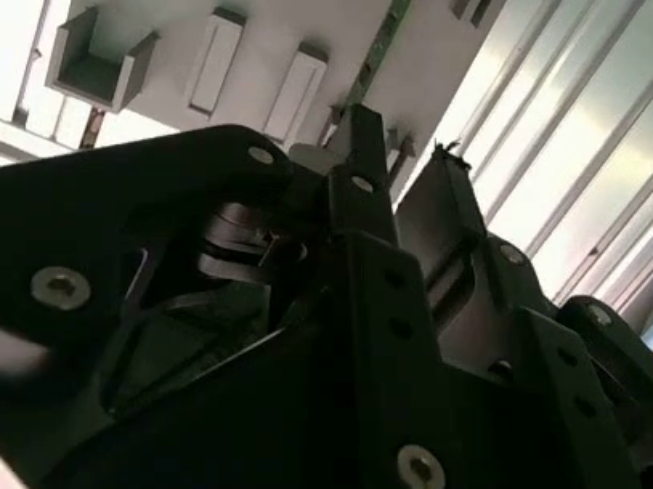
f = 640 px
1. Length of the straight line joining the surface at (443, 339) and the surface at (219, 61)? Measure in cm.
25.2 centimeters or so.
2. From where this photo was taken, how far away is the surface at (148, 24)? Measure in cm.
Its depth is about 33.3 centimeters.
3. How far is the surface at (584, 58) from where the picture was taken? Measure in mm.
Around 340 millimeters.
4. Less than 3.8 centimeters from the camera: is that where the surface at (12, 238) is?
no
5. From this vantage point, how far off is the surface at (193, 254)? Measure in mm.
105 millimeters, roughly.
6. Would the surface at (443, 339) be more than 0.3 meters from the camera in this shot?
no
